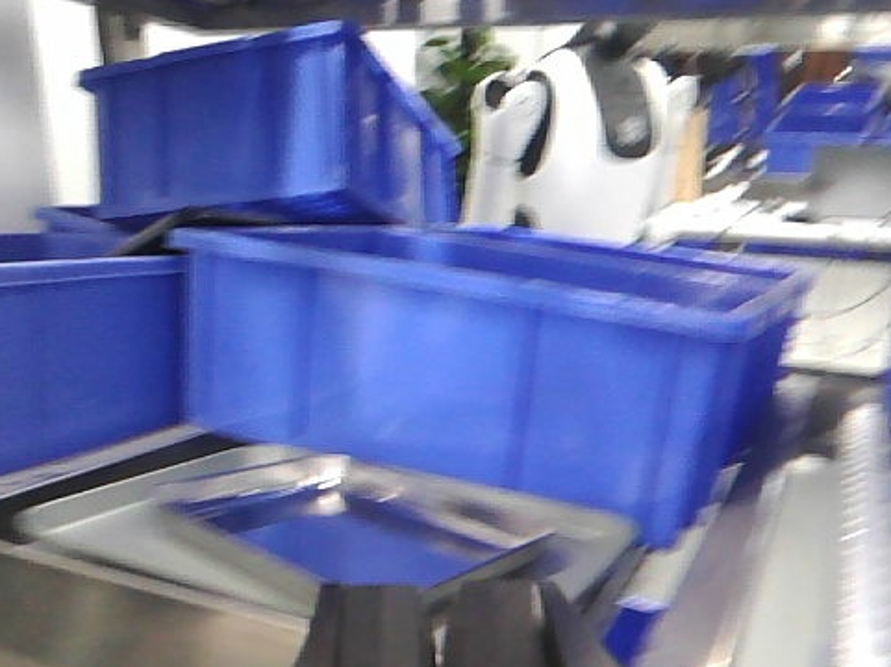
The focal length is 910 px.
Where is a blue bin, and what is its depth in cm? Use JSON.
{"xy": [288, 125], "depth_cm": 94.6}
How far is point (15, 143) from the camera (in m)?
1.128
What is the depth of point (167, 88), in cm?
97.9
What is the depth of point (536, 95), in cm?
166.0
